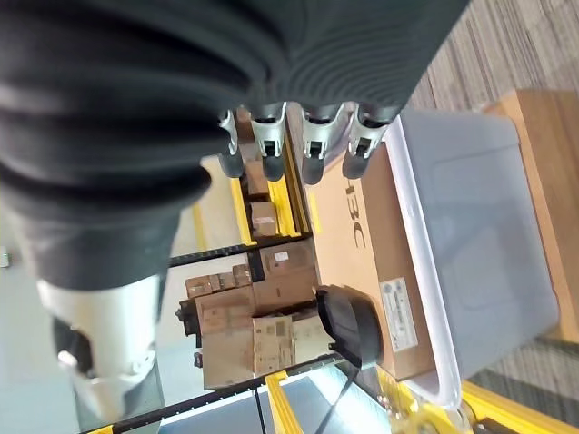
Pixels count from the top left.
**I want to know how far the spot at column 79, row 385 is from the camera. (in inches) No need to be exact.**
Around 3 inches.

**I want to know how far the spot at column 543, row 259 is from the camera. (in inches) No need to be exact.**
Around 22 inches.

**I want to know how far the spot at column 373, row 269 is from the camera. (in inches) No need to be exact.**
Around 20 inches.

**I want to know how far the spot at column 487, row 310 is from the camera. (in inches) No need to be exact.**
Around 19 inches.

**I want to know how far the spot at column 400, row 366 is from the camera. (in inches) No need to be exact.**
Around 19 inches.

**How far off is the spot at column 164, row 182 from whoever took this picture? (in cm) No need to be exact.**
6 centimetres, roughly.

